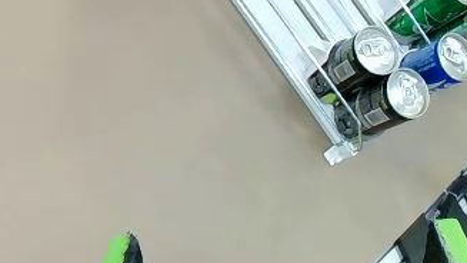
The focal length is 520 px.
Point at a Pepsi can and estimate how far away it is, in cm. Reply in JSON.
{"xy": [443, 62], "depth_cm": 50.1}
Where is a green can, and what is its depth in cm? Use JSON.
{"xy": [437, 3], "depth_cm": 55.7}
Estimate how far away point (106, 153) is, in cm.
51.3
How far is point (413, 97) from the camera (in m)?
0.498
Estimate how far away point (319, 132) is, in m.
0.596
